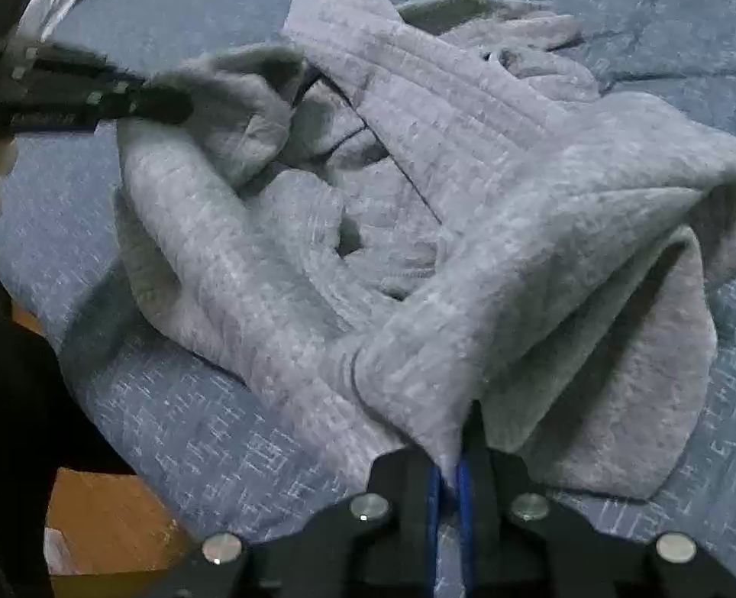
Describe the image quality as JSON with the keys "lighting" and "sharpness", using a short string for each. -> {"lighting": "dim and cool-toned", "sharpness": "soft, with some blur"}
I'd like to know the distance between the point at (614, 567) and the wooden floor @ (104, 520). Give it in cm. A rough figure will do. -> 137 cm.
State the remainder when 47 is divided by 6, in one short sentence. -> The remainder when 47 is divided by 6 is 5.
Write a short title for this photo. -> Gripper grasping a rumpled garment
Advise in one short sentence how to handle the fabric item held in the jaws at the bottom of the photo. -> Keep a firm grip on the fold and lift it slowly so the soft fabric can unfold without slipping.
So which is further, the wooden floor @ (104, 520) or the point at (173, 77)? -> The wooden floor @ (104, 520).
